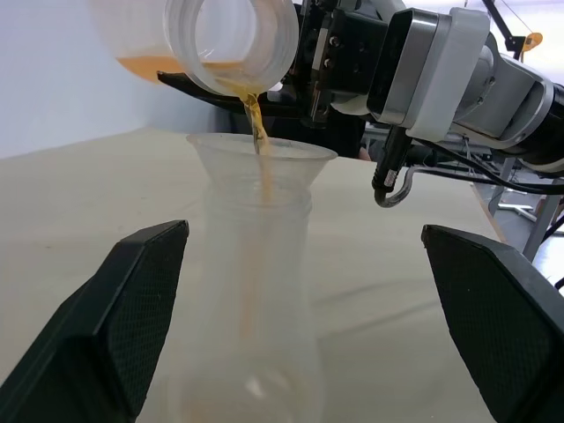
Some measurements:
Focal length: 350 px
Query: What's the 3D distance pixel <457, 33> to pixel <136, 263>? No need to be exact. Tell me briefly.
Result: Going straight from pixel <457, 33> to pixel <136, 263> covers 15cm.
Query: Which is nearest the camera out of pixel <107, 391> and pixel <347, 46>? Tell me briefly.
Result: Comparing how far pixel <107, 391> and pixel <347, 46> are from the camera, the nearer is pixel <107, 391>.
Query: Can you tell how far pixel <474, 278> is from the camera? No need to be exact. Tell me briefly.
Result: The distance from the camera to pixel <474, 278> is 8cm.
